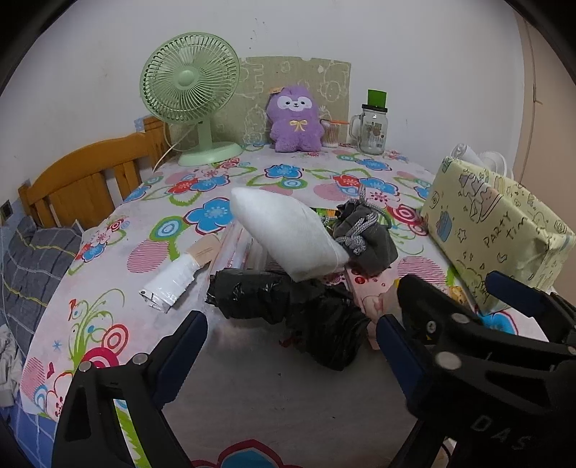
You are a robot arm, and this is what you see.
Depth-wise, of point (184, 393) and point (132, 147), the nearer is point (184, 393).
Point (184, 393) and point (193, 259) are 11 cm apart.
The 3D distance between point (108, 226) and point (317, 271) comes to 33 cm.
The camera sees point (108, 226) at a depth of 26 cm.
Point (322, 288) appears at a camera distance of 12 cm.
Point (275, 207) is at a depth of 13 cm.
